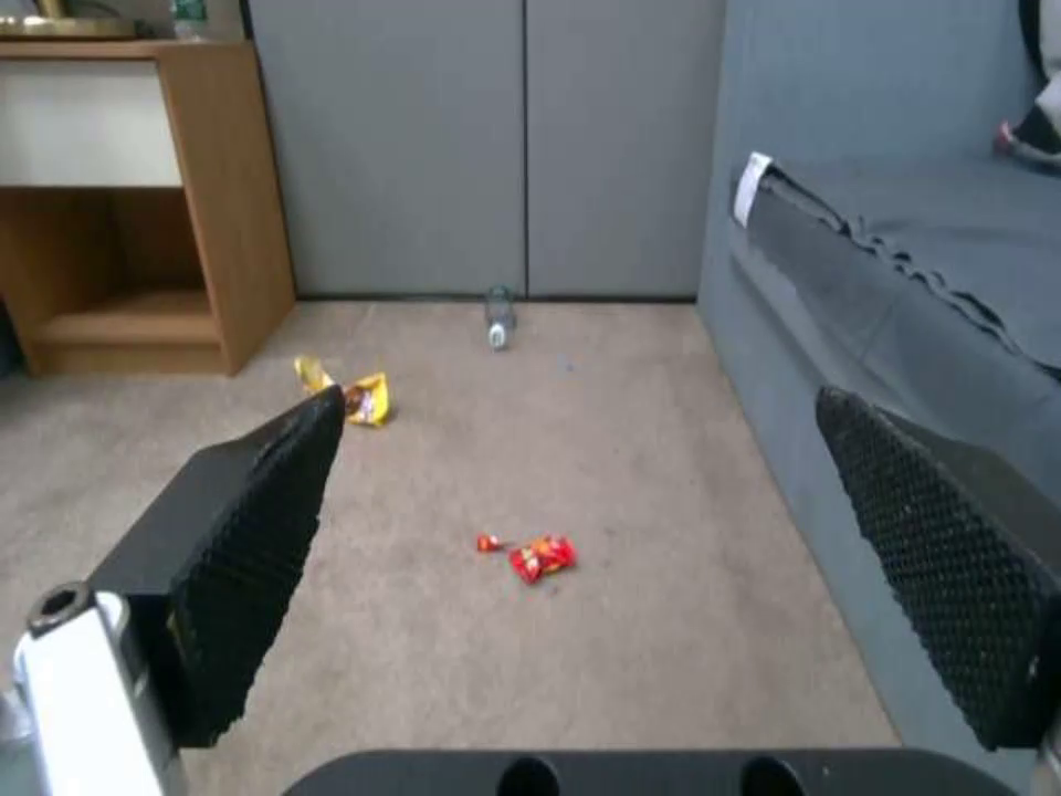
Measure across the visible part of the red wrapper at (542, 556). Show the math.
True size ≈ 7.4 cm
Edge pixels: (515, 569), (570, 545)
Size in the image = √((570 − 515)² + (569 − 545)²) = 60 px
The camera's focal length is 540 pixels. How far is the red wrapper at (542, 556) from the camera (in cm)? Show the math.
Depth = focal length × true size / size in the image = 540 × 7.4 / 60 = 66.6 cm
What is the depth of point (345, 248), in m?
1.326
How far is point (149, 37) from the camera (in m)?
1.095
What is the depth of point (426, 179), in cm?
126.1
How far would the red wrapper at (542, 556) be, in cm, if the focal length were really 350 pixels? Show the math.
Depth = focal length × true size / size in the image = 350 × 7.4 / 60 = 43.2 cm
